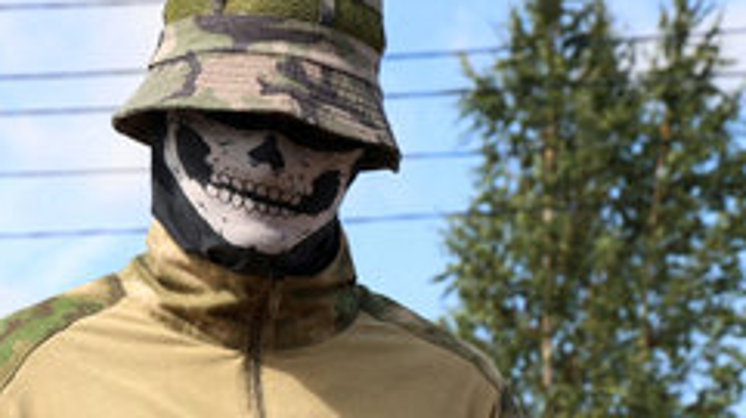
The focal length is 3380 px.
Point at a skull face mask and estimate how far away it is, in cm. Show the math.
Location: (249, 184)
Edge pixels: (156, 174), (345, 190)
Apparent span = √((345 − 156)² + (190 − 174)²) = 190 px
Physical span ≈ 17.0 cm
Depth = focal length × physical span / apparent span = 3380 × 17.0 / 190 = 302.4 cm
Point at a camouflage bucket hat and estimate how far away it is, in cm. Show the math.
Location: (273, 41)
Edge pixels: (162, 32), (382, 51)
Apparent span = √((382 − 162)² + (51 − 32)²) = 221 px
Physical span ≈ 20.0 cm
Depth = focal length × physical span / apparent span = 3380 × 20.0 / 221 = 305.9 cm
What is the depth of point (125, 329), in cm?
307.0
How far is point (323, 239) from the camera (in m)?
3.088
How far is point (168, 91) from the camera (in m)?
3.032
